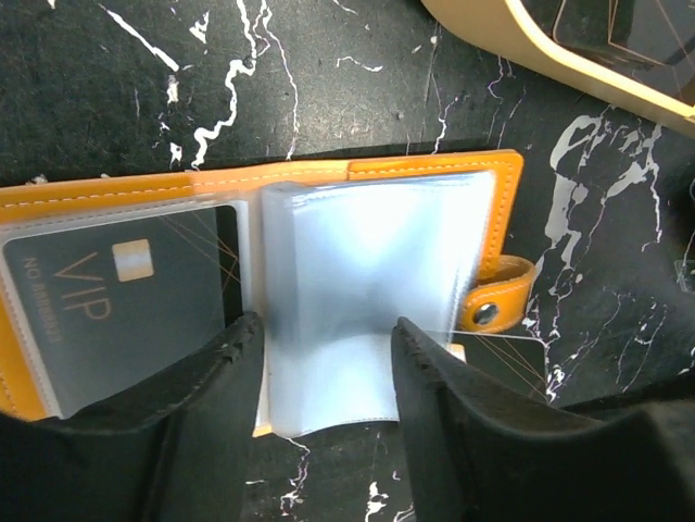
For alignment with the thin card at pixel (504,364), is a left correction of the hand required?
nope
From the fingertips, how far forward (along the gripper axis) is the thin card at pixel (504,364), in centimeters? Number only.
1.6
